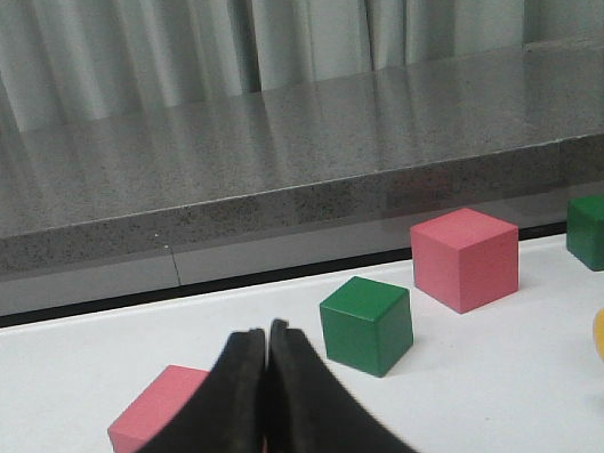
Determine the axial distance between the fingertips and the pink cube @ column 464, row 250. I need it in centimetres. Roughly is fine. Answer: ~30 cm.
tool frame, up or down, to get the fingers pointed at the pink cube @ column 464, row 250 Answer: Down.
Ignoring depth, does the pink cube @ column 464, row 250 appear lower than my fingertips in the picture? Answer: No.
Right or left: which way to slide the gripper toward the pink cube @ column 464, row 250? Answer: Right.
